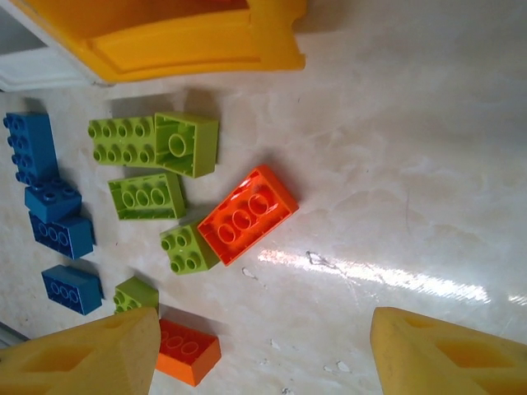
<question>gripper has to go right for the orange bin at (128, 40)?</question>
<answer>no</answer>
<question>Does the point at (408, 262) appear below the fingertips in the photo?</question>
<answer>No.</answer>
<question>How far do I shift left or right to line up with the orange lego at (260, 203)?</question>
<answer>About 2mm left.</answer>
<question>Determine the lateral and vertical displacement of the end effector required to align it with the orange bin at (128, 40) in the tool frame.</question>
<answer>The gripper should go 63mm left and 75mm up.</answer>
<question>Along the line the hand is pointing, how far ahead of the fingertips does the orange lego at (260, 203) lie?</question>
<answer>97mm in the pointing direction.</answer>
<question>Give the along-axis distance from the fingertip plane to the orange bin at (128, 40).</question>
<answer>About 98mm, forward only.</answer>
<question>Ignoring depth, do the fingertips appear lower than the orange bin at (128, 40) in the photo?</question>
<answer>Yes.</answer>
